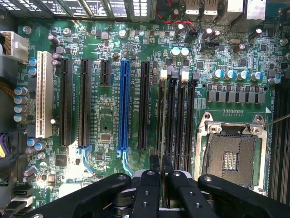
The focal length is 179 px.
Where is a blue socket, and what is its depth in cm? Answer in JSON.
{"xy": [123, 106], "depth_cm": 18.2}
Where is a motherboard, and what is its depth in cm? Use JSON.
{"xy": [109, 131], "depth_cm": 18.8}
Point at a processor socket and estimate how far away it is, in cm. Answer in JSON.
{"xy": [231, 157], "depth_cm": 18.9}
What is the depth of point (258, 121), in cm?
18.9
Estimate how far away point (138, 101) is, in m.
0.19
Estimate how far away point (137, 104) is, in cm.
18.7
